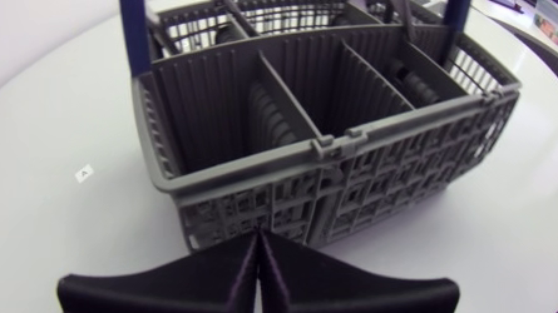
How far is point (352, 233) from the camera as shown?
7.63 inches

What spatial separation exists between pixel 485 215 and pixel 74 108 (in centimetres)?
45.9

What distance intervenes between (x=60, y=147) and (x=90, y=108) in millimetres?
63

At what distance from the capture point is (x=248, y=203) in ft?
0.372

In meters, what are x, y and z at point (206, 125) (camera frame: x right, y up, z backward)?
(-0.050, 0.022, -0.192)

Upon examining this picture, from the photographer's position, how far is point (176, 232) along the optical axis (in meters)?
0.191

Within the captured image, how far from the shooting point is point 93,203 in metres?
0.200

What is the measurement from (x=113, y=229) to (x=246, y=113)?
0.447 ft

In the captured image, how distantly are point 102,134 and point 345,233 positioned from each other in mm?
248

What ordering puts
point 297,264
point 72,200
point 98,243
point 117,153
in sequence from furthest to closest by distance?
point 117,153, point 72,200, point 98,243, point 297,264

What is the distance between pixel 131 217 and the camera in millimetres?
196

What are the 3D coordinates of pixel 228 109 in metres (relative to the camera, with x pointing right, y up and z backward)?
(-0.035, 0.033, -0.194)

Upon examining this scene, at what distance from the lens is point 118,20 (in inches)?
17.60

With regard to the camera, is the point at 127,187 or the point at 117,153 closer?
the point at 127,187

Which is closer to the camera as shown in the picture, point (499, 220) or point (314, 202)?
point (314, 202)

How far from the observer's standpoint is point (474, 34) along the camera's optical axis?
493mm

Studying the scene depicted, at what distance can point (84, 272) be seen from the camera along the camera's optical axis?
16.2 cm
